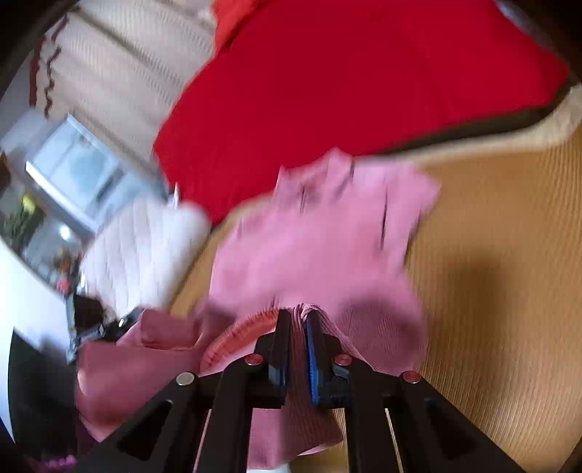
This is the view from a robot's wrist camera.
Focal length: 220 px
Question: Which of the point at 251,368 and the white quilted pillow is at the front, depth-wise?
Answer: point at 251,368

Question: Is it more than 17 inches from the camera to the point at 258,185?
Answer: Yep.

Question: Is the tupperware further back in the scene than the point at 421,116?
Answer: Not found.

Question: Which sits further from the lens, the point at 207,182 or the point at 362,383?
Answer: point at 207,182

